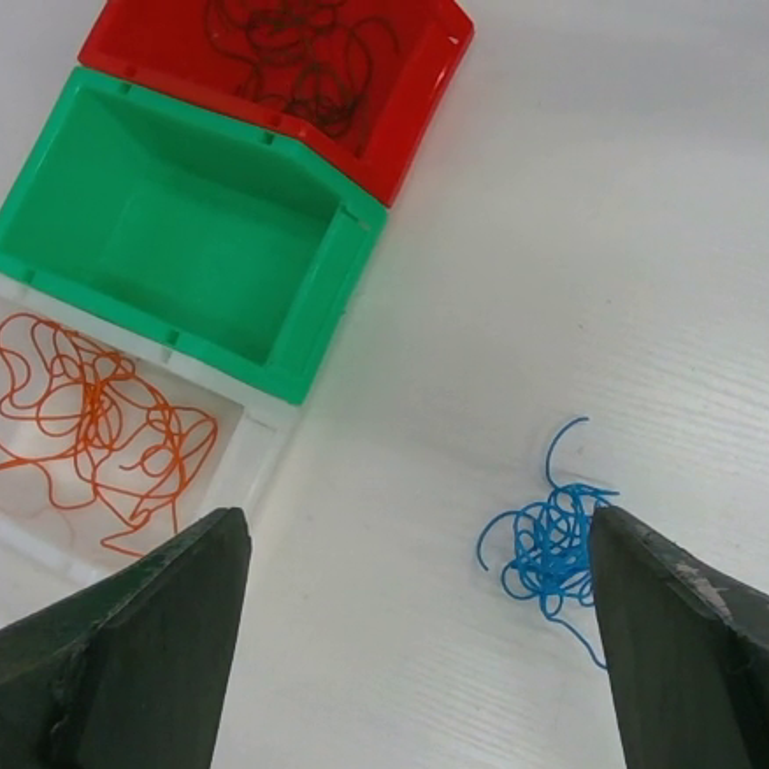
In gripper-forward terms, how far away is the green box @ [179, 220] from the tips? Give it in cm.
31.4

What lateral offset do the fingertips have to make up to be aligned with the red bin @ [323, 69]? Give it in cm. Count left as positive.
+5.8

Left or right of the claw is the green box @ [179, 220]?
left

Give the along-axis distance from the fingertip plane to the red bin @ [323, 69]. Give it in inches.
15.1

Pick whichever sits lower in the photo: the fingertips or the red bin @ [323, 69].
the fingertips

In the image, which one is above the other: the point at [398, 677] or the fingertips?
the fingertips

